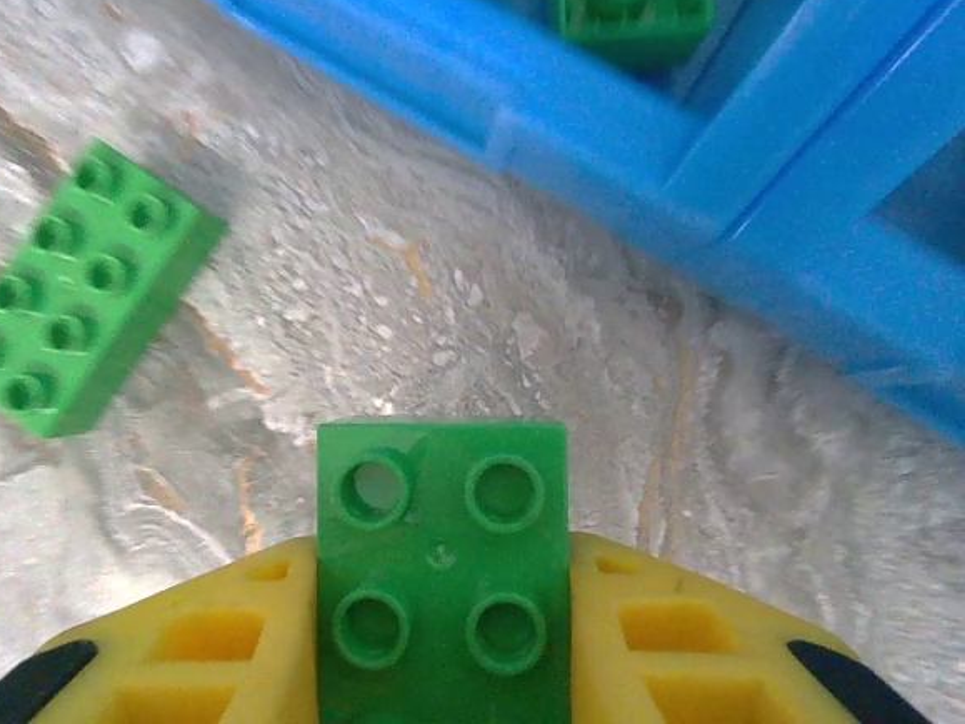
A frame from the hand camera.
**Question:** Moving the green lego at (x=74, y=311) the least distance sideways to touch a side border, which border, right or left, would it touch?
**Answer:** Left.

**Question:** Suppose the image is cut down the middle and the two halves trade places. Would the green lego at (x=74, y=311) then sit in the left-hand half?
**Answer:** No.

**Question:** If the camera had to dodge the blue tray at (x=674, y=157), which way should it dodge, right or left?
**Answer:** Left.

